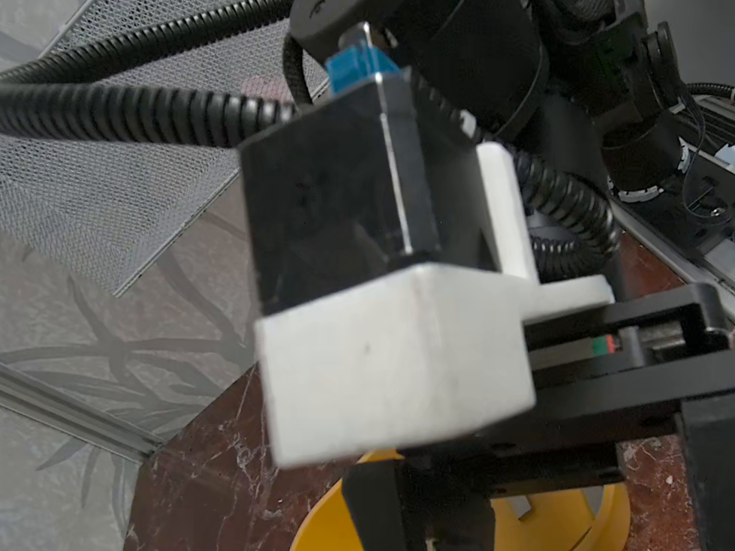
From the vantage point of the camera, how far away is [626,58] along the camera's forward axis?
204mm

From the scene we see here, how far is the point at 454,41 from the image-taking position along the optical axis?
0.138 meters

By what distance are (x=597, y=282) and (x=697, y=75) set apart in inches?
18.75

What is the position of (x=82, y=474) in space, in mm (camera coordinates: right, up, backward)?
(-398, -271, -794)

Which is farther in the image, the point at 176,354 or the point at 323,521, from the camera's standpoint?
the point at 176,354

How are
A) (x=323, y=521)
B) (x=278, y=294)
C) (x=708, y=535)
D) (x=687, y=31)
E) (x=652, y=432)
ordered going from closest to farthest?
(x=278, y=294) → (x=708, y=535) → (x=652, y=432) → (x=323, y=521) → (x=687, y=31)

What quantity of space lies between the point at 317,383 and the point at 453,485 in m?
0.111

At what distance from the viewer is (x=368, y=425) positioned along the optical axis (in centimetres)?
6.2

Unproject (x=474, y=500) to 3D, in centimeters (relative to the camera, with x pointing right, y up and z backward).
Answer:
(3.8, -7.3, -16.8)

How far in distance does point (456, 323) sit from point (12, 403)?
2.907 feet

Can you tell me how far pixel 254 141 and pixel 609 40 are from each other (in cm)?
17.9

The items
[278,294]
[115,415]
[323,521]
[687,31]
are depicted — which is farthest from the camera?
[115,415]

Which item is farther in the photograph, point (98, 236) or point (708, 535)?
point (98, 236)

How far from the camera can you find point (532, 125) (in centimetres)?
17.2

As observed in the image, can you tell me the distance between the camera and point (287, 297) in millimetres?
70

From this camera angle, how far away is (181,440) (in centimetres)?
77.1

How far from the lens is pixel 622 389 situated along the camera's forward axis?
108 mm

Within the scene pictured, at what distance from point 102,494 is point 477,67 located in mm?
844

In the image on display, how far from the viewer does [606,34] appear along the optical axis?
19.5 centimetres

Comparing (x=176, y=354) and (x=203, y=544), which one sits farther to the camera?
(x=176, y=354)

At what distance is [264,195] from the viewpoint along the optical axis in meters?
0.074

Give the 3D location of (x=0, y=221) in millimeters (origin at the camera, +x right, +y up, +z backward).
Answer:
(-351, 46, -574)

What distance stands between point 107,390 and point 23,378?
0.327 feet
